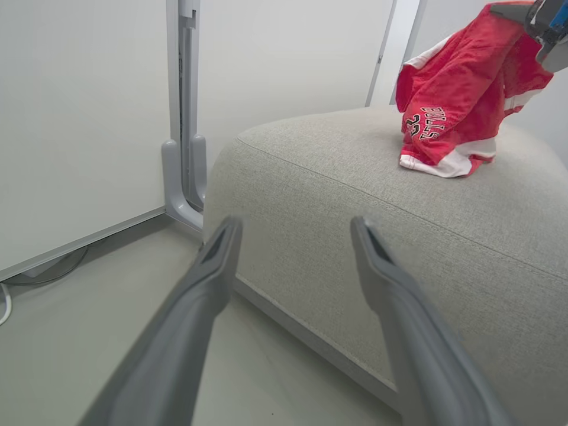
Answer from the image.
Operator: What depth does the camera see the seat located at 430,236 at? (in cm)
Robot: 28.6 cm
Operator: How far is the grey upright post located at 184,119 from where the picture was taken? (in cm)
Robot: 67.1 cm
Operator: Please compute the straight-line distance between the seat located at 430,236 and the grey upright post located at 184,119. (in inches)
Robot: 23.2 in
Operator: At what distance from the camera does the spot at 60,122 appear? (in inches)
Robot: 18.7 in
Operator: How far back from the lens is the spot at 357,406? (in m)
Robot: 0.447 m
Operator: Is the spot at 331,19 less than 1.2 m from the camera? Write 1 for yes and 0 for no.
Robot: 1
